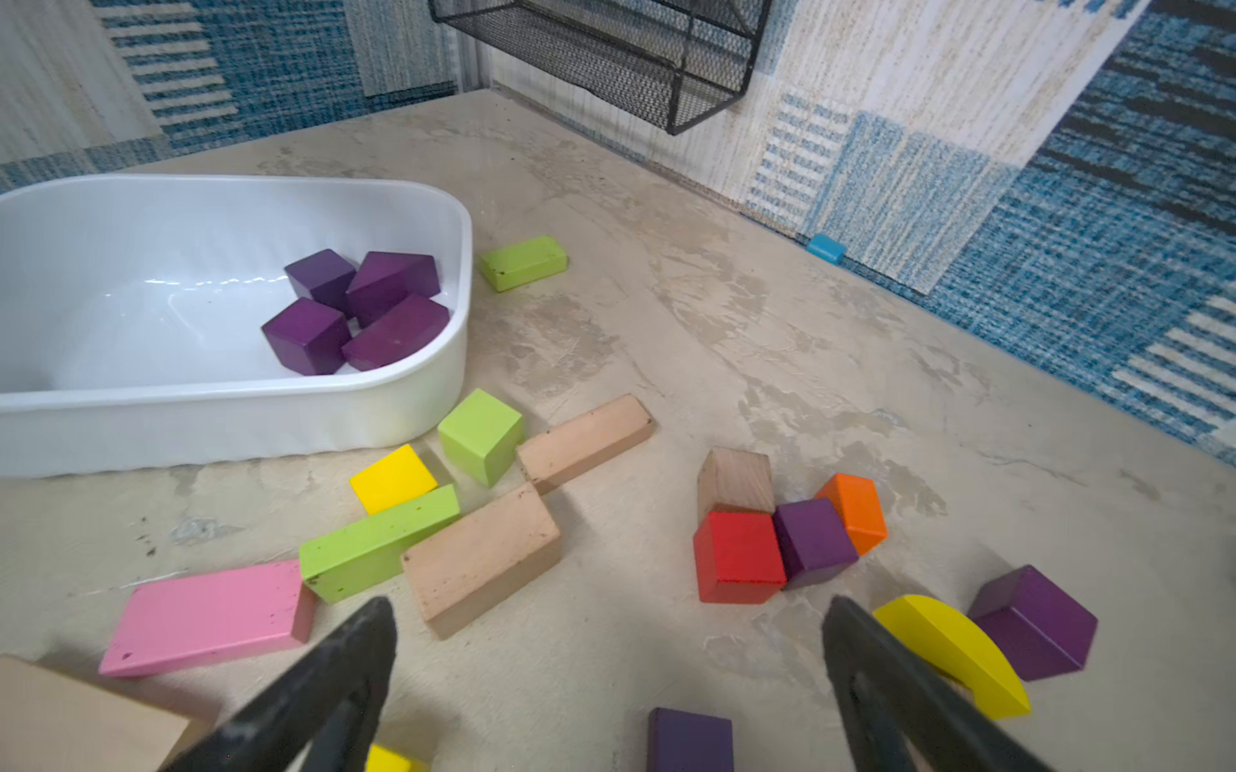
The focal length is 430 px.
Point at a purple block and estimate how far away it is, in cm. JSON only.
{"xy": [689, 738], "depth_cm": 16.0}
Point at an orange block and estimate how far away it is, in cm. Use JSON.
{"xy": [852, 491], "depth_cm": 21.8}
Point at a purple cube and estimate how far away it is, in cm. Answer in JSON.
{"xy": [1032, 617], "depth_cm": 18.9}
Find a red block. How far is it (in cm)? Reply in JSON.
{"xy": [740, 569], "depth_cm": 18.7}
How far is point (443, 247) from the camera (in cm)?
29.4
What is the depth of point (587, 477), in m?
0.24
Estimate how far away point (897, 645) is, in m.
0.08
